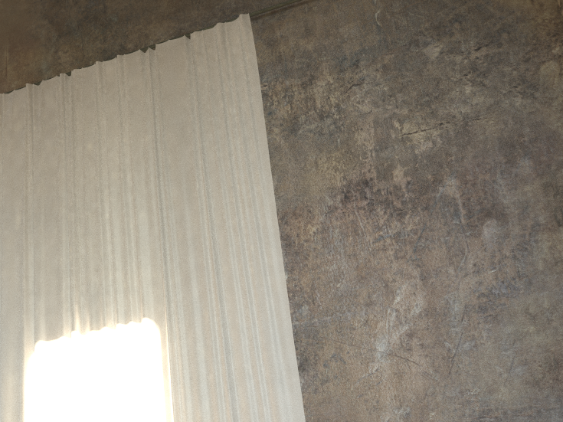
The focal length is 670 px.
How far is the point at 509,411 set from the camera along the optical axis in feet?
23.2

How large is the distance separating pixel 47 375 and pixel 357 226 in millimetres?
4525

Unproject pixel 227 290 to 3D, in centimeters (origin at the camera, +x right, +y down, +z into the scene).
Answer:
(-68, 101, 852)

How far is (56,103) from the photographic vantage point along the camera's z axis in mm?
10646

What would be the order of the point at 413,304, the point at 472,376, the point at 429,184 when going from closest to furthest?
the point at 472,376, the point at 413,304, the point at 429,184

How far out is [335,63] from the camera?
9639 mm

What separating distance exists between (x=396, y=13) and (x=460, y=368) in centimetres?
497

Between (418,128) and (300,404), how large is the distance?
12.5 ft

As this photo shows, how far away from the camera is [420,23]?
31.2ft

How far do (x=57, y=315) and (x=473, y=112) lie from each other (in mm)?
6065

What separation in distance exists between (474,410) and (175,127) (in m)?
5.56

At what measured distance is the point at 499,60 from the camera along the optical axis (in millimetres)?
8929

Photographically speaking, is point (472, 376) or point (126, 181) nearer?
point (472, 376)

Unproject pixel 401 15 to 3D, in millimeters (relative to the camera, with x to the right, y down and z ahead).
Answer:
(1627, -2597, 9642)

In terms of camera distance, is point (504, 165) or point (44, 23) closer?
point (504, 165)

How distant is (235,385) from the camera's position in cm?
796

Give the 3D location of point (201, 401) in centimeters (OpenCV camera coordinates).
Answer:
(-98, 230, 794)

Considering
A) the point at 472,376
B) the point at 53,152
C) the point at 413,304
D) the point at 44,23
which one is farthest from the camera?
the point at 44,23

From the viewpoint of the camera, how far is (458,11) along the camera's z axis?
9400 mm

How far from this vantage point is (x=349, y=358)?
7837 mm

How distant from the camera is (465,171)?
8.42 metres

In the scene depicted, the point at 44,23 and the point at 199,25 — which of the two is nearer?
the point at 199,25

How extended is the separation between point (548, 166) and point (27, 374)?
7130mm
